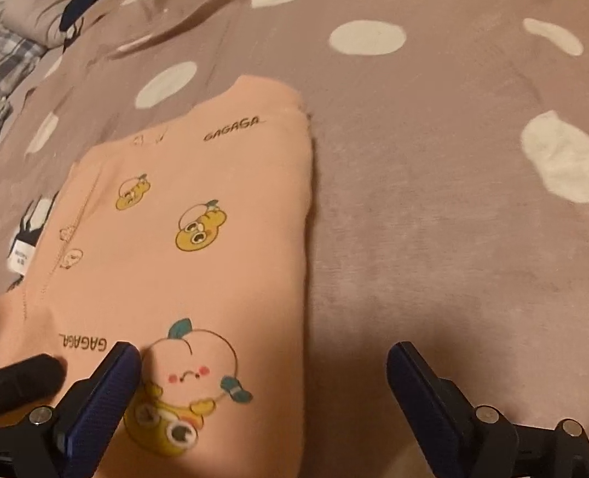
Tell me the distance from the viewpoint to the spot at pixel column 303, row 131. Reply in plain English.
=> Relative to the camera, the spot at pixel column 303, row 131 sits at a depth of 0.162 meters.
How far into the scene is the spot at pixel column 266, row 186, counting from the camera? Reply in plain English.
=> The distance from the camera to the spot at pixel column 266, row 186 comes out to 0.138 meters.
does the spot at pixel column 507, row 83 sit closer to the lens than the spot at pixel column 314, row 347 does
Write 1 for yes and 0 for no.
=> 0
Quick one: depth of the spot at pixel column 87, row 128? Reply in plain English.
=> From the lens, the spot at pixel column 87, row 128 is about 0.281 meters away.
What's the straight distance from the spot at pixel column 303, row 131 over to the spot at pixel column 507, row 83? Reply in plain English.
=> Measured in 3D, the distance from the spot at pixel column 303, row 131 to the spot at pixel column 507, row 83 is 0.158 meters.
